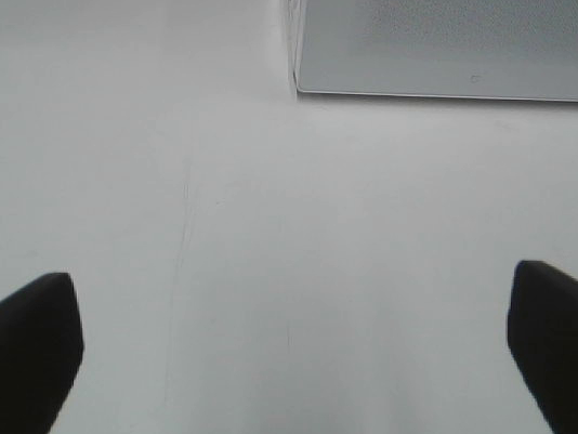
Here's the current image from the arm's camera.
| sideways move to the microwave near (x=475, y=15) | right 6.3in |
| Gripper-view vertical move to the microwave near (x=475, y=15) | up |
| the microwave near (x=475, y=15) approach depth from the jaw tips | 15.5in |
